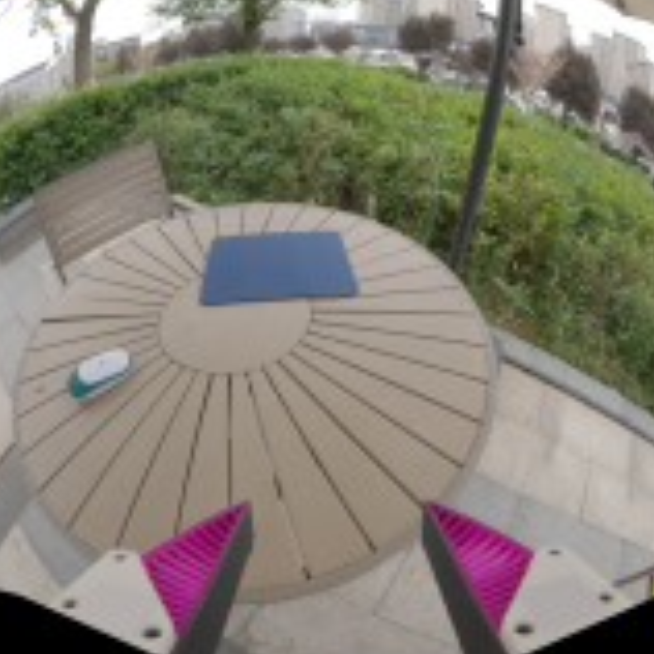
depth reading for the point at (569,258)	57.6 inches
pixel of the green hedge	(581,221)
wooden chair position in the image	(113,200)
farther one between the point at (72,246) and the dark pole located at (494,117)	The point at (72,246)
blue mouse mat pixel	(279,271)
